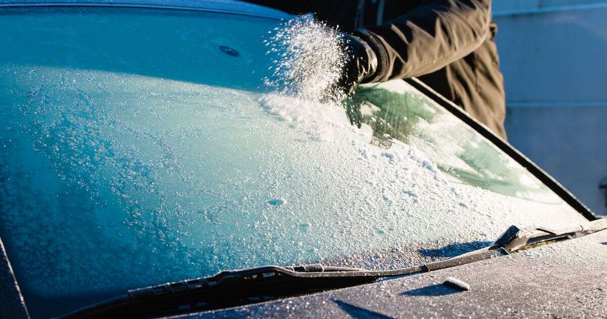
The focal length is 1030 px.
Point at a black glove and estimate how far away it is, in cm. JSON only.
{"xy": [357, 63], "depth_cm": 233.9}
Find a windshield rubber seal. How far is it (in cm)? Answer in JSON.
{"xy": [506, 149], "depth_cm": 251.9}
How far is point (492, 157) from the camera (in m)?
2.445
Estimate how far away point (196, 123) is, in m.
1.994
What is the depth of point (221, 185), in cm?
187.9
